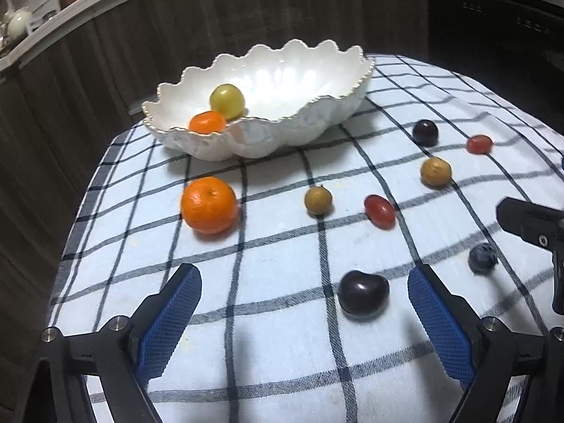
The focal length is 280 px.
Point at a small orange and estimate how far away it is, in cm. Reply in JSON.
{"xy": [210, 209], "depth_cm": 19.6}
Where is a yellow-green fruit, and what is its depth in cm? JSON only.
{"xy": [227, 99], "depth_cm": 32.7}
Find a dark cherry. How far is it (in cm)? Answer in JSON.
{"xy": [363, 293], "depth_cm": 13.7}
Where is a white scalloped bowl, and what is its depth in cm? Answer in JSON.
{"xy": [298, 89], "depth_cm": 39.8}
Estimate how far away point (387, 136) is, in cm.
28.2
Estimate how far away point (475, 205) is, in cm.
19.2
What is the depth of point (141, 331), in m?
0.06
